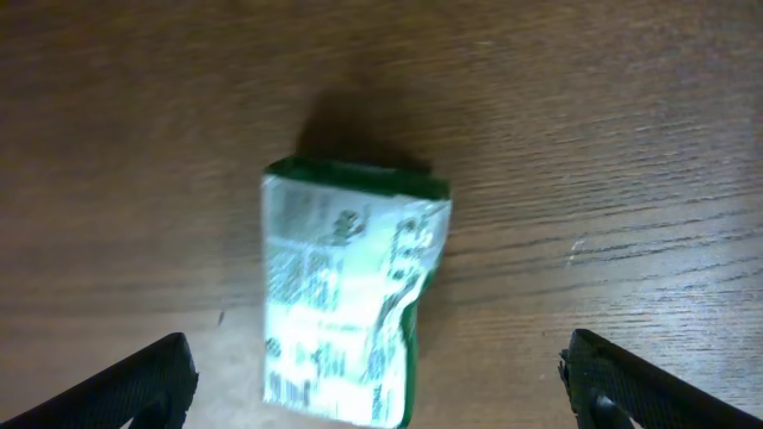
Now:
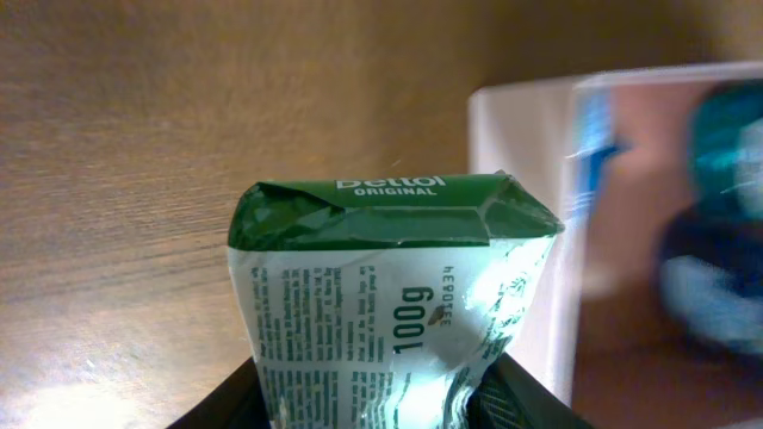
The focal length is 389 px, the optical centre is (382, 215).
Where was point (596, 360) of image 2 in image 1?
out of view
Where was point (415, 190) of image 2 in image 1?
moved
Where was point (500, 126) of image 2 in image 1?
out of view
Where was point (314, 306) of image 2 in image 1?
moved
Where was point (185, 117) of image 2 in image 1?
[516, 35]
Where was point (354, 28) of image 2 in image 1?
out of view
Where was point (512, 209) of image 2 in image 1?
on the gripper
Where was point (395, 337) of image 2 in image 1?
moved
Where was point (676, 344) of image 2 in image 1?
out of view
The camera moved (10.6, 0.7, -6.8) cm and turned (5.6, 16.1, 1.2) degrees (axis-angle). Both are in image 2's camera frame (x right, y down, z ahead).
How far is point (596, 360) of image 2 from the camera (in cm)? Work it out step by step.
Same point in image 1: out of view, so can't triangulate
Depth ≈ 28.7 cm
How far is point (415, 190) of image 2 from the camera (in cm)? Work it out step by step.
Same point in image 1: it moved, so can't triangulate
Depth ≈ 6.6 cm
